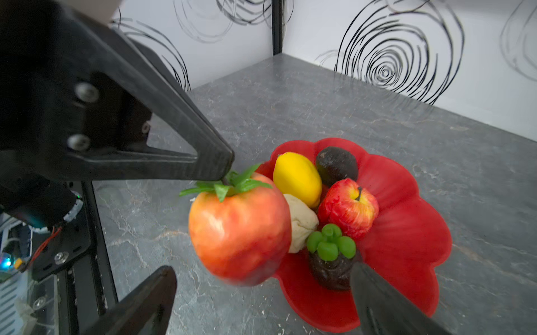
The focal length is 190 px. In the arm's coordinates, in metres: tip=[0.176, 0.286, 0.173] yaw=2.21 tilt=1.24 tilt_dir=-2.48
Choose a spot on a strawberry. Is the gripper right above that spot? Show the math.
Strawberry: pixel (238, 229)
Where the gripper would land: (260, 273)
Offset right in the picture ≈ -0.009 m
Offset up in the picture ≈ 0.012 m
Picture right, in the arm's axes = (cos(yaw), sin(yaw)) = (cos(2.21), sin(2.21)) = (-0.597, 0.803)
Picture up, in the arm's axes = (-sin(yaw), cos(yaw)) = (-0.803, -0.597)
Move = offset right * picture right + offset up * picture up = -0.009 * (-0.597, 0.803) + 0.012 * (-0.803, -0.597) = (-0.004, -0.014) m
New position = tip + move = (0.176, 0.286) + (-0.004, -0.014) = (0.172, 0.272) m
Distance to move = sqrt((-0.004)^2 + (-0.014)^2) = 0.015 m
Lined up (within 0.02 m)? 0.015 < 0.02, so yes
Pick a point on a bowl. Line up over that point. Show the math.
Bowl: pixel (407, 232)
Where the gripper would land: (260, 273)
Offset right in the picture ≈ 0.183 m
Offset up in the picture ≈ 0.082 m
Picture right, in the arm's axes = (cos(yaw), sin(yaw)) = (cos(2.21), sin(2.21)) = (-0.597, 0.803)
Picture up, in the arm's axes = (-sin(yaw), cos(yaw)) = (-0.803, -0.597)
Move = offset right * picture right + offset up * picture up = 0.183 * (-0.597, 0.803) + 0.082 * (-0.803, -0.597) = (-0.175, 0.098) m
New position = tip + move = (0.176, 0.286) + (-0.175, 0.098) = (0.001, 0.384) m
Distance to move = sqrt((-0.175)^2 + 0.098^2) = 0.201 m
Lined up before the move (within 0.02 m)? 0.201 >= 0.02, so no
